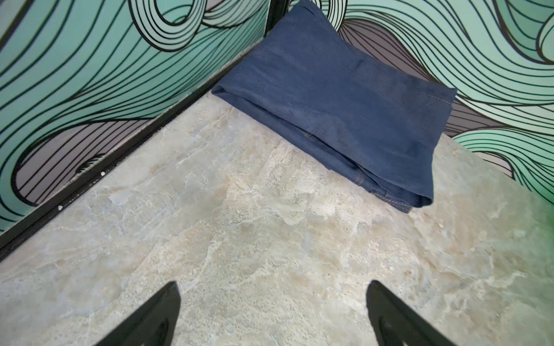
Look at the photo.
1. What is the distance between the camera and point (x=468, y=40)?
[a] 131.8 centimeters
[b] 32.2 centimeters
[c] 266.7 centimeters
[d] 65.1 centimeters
b
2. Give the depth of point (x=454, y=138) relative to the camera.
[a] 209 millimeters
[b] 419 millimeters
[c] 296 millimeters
b
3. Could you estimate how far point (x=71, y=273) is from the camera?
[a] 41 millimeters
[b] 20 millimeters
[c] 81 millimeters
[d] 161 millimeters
d
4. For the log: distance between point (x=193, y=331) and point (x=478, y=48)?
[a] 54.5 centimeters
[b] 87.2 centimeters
a
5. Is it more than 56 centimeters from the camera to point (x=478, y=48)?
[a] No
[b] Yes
a
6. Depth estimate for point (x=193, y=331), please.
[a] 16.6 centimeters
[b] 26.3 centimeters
a
